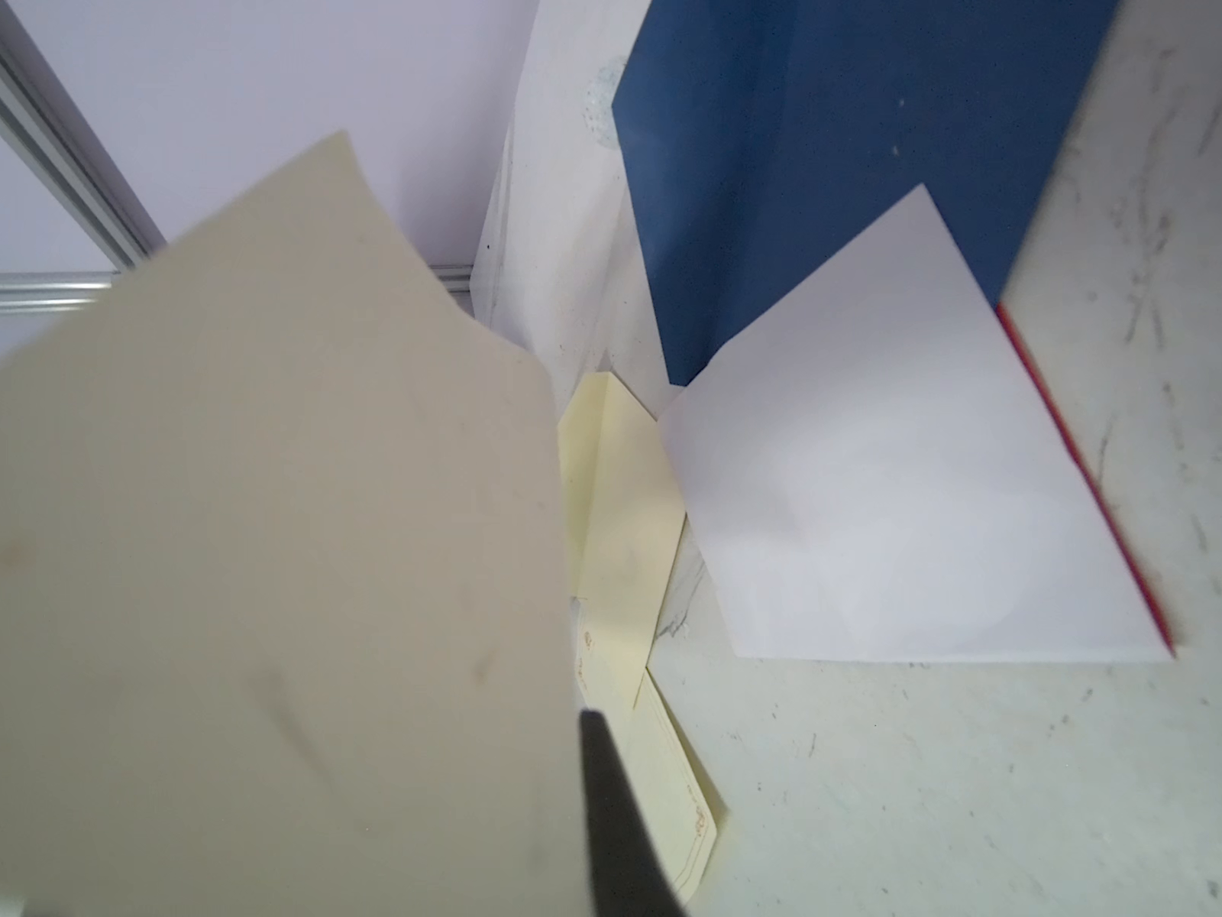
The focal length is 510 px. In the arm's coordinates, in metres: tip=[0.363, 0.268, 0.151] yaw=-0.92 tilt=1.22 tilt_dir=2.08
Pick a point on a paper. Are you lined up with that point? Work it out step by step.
Paper: pixel (902, 529)
Where the gripper would land if it went straight down: (1031, 593)
Error right in the picture ≈ -0.038 m
Error up in the picture ≈ -0.001 m
Picture right, in the arm's axes = (cos(yaw), sin(yaw)) = (cos(-0.92), sin(-0.92)) = (0.606, -0.796)
Picture up, in the arm's axes = (-sin(yaw), cos(yaw)) = (0.796, 0.606)
Move = error right × picture right + error up × picture up = -0.038 × (0.606, -0.796) + (-0.001) × (0.796, 0.606) = (-0.024, 0.030) m
New position = tip + move = (0.363, 0.268) + (-0.024, 0.030) = (0.339, 0.298) m
Distance to move = √((-0.024)² + 0.030²) = 0.038 m
Lined up (within 0.02 m)? 0.038 ≥ 0.02, so no
